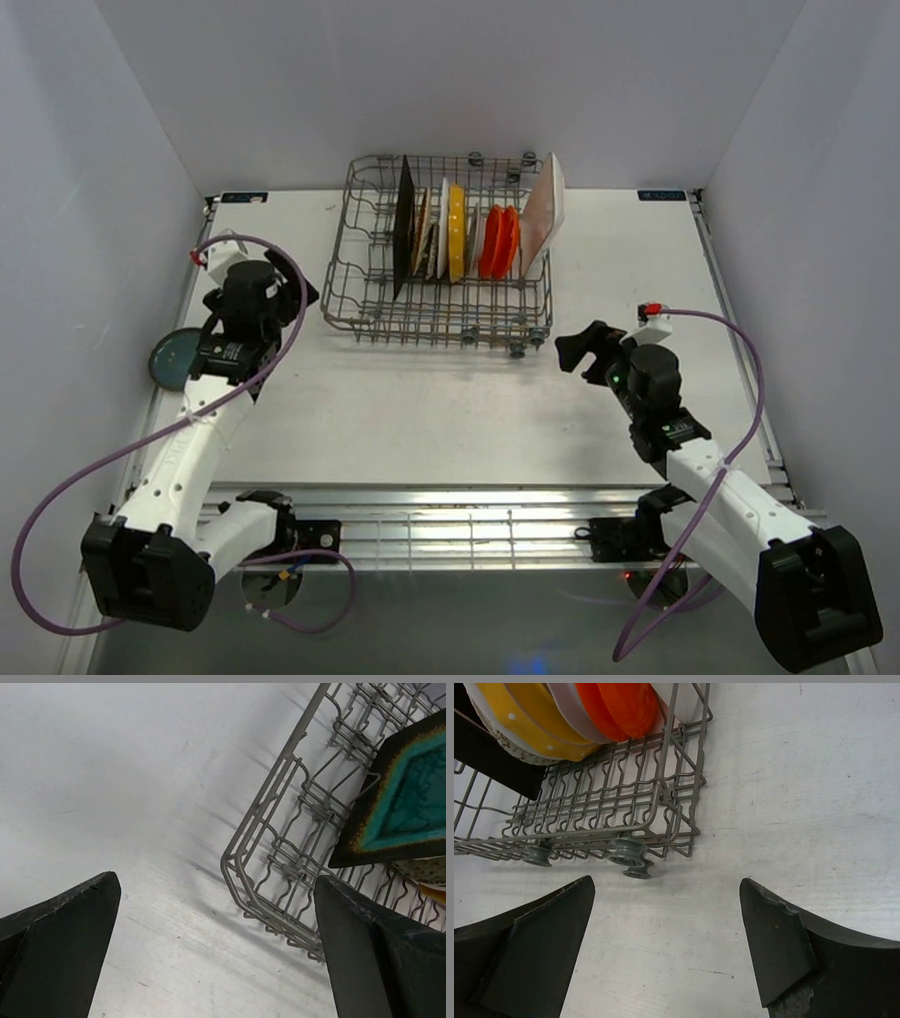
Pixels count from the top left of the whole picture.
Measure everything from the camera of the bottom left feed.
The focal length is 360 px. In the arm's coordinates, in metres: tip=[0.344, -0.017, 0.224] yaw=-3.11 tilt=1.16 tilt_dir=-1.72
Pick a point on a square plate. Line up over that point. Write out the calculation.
Square plate: at (440, 789)
Where the gripper would land: (138, 908)
Error right in the image ≈ 0.263 m
Error up in the image ≈ 0.114 m
Image right, in the arm's axes = (cos(yaw), sin(yaw)) = (cos(-3.11), sin(-3.11)) = (-1.000, -0.032)
Image up, in the arm's axes = (-sin(yaw), cos(yaw)) = (0.032, -1.000)
Move = error right × image right + error up × image up = 0.263 × (-1.000, -0.032) + 0.114 × (0.032, -1.000) = (-0.259, -0.122) m
Target = tip + move = (0.344, -0.017) + (-0.259, -0.122) = (0.085, -0.139) m
Length of the move = √((-0.259)² + (-0.122)²) = 0.286 m
Lined up before the move (within 0.02 m)? 0.286 ≥ 0.02, so no
